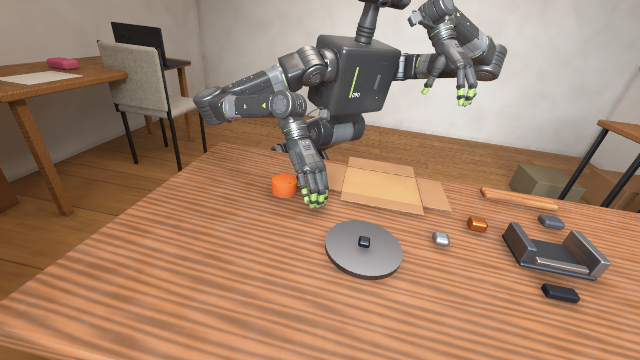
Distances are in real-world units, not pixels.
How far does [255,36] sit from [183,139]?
5.667 ft

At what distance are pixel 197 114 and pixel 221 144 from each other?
2918 mm

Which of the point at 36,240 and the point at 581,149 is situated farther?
the point at 581,149

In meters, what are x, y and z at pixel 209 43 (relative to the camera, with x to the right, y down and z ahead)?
(-1.499, -1.851, 3.698)

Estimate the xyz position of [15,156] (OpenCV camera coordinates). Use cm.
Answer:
(-213.7, -16.5, 191.4)

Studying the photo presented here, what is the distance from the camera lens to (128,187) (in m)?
1.992

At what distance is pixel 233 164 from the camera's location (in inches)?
32.76

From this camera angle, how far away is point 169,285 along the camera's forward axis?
45.3 cm

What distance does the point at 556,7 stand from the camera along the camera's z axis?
2870 mm

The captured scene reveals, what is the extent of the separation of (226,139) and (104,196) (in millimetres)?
1264

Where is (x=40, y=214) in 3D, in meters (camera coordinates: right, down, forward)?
(-1.705, 0.211, 1.664)

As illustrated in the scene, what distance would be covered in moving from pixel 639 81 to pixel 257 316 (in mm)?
4546

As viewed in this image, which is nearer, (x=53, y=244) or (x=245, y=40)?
(x=53, y=244)

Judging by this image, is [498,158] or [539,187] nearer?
[539,187]

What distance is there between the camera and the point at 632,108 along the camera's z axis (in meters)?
2.975

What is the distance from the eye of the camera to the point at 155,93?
188.6cm

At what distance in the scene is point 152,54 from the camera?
5.763ft

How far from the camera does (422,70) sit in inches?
40.24

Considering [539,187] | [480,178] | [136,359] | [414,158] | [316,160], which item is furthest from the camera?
[414,158]

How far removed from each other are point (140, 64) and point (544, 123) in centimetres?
431.5

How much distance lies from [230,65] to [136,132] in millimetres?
1599

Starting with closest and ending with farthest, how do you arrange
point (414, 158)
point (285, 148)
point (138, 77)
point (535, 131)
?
point (285, 148)
point (138, 77)
point (414, 158)
point (535, 131)

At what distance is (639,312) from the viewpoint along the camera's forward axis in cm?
50.0
